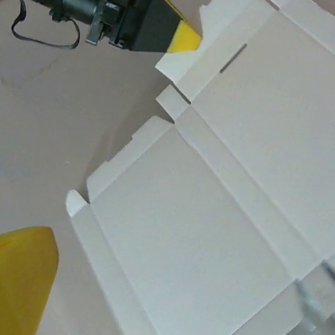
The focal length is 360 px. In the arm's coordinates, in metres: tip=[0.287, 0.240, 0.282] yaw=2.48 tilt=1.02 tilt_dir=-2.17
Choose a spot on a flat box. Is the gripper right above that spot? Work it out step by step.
Flat box: pixel (292, 172)
Where the gripper would land: (248, 306)
Gap right in the image ≈ 0.043 m
Gap up in the image ≈ 0.103 m
Image right, in the arm's axes = (cos(yaw), sin(yaw)) = (cos(2.48), sin(2.48)) = (-0.789, 0.614)
Image up, in the arm's axes = (-sin(yaw), cos(yaw)) = (-0.614, -0.789)
Move = gap right × image right + gap up × image up = 0.043 × (-0.789, 0.614) + 0.103 × (-0.614, -0.789) = (-0.097, -0.055) m
Target = tip + move = (0.287, 0.240) + (-0.097, -0.055) = (0.190, 0.185) m
Distance to move = √((-0.097)² + (-0.055)²) = 0.112 m
Lined up (within 0.02 m)? 0.112 ≥ 0.02, so no
